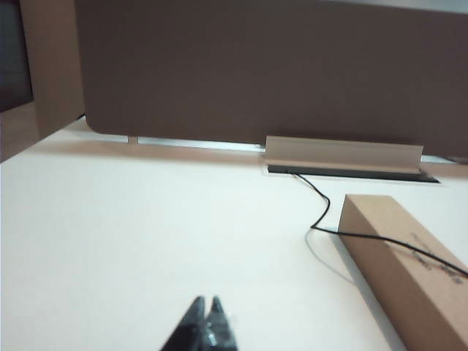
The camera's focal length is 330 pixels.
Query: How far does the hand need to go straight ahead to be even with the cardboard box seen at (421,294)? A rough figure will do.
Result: 0.14 m
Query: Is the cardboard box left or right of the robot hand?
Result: Right
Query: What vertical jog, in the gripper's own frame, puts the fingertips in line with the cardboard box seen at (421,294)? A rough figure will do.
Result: Down: 0.15 m
